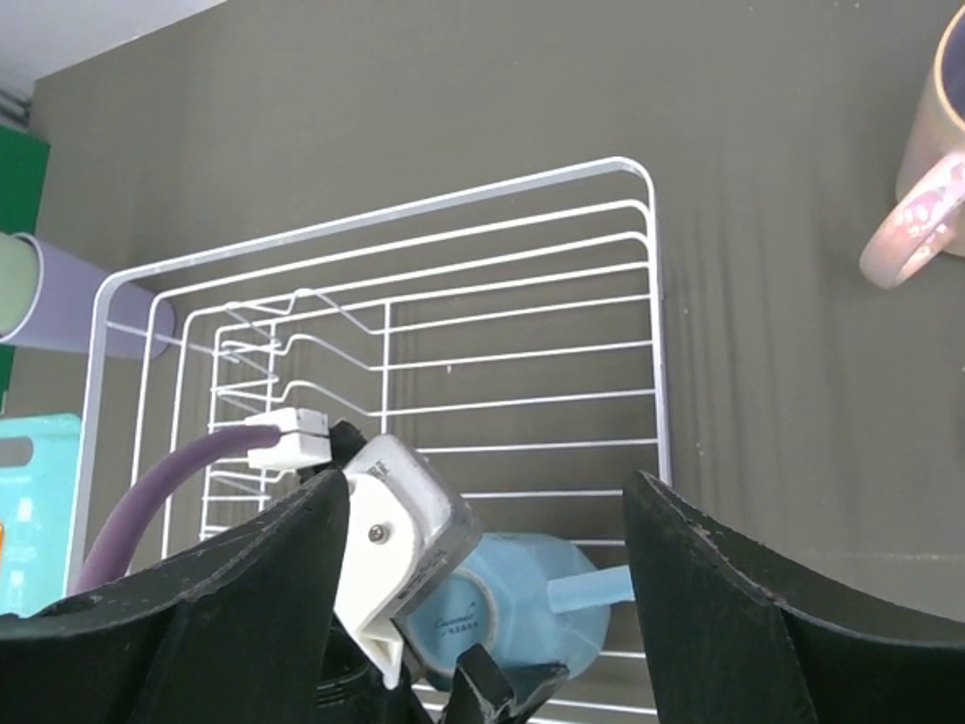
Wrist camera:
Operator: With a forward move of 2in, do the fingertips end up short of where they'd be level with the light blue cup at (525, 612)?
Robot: Nope
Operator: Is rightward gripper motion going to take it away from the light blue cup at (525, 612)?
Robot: Nope
